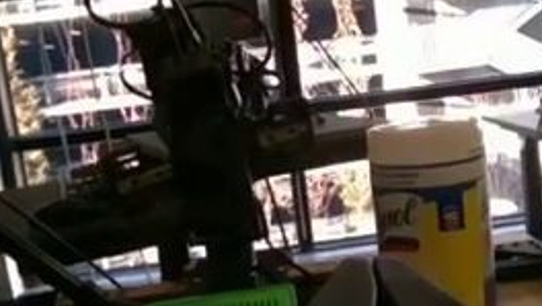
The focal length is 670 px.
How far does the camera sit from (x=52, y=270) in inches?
30.08

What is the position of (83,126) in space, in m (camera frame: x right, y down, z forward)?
(-0.965, -0.136, 3.525)

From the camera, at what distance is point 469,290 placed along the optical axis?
571mm

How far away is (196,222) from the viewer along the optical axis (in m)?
0.750

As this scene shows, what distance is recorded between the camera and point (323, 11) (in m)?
3.594

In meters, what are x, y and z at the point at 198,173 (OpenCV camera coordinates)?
(-0.062, 0.018, 0.589)

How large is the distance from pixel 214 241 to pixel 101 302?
0.482 ft

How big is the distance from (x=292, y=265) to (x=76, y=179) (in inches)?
25.55

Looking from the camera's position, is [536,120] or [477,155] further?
[536,120]

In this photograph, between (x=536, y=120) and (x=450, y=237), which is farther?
(x=536, y=120)

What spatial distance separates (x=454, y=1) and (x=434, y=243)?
3258mm

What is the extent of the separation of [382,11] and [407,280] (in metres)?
3.629

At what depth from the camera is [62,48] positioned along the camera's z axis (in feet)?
11.456

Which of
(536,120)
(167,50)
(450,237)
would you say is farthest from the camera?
(536,120)

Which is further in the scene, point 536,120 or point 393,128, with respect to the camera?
point 536,120

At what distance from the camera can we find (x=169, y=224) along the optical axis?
3.614 ft

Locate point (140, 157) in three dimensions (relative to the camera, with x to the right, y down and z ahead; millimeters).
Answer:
(-245, 9, 1285)

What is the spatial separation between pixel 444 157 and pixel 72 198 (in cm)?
76.1

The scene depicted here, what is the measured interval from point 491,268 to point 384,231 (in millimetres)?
103

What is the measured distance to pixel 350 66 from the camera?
11.865ft

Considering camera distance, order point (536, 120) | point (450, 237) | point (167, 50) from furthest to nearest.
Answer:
point (536, 120) > point (167, 50) > point (450, 237)

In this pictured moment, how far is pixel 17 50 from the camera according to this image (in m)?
3.501

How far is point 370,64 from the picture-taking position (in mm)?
3613
